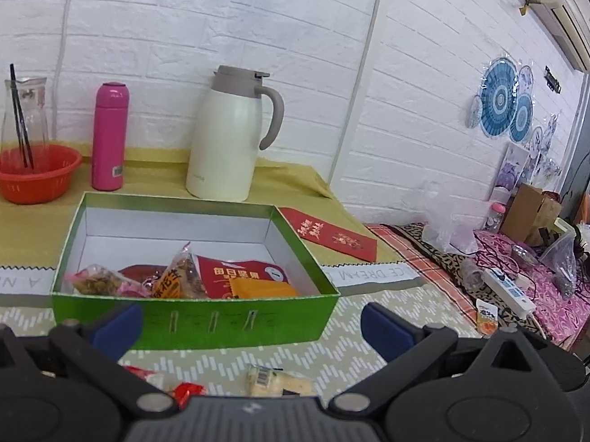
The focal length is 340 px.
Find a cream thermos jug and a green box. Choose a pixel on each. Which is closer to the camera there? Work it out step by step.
Cream thermos jug: pixel (227, 140), depth: about 59.4 cm
Green box: pixel (195, 320), depth: about 29.0 cm
Comparison: 29.0 < 59.4
Answer: green box
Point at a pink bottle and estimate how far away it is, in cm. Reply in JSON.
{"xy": [109, 135], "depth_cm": 54.2}
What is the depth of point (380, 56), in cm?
72.5
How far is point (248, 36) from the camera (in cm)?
61.6
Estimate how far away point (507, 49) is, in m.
0.84
